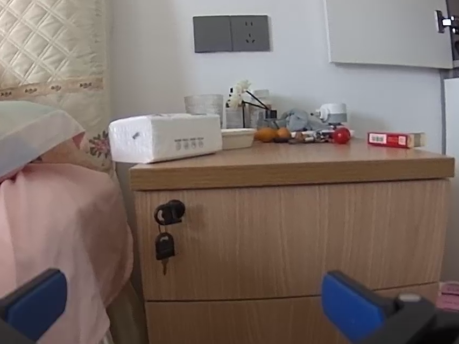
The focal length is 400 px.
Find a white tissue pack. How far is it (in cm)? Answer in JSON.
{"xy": [166, 138], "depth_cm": 50.6}
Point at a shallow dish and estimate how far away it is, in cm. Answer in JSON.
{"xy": [237, 138], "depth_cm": 66.1}
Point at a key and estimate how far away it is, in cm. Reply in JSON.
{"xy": [164, 247], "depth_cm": 45.6}
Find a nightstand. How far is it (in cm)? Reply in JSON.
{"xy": [291, 247], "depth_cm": 47.1}
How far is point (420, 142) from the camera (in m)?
0.569
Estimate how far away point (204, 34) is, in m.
0.877
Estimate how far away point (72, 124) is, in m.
0.604
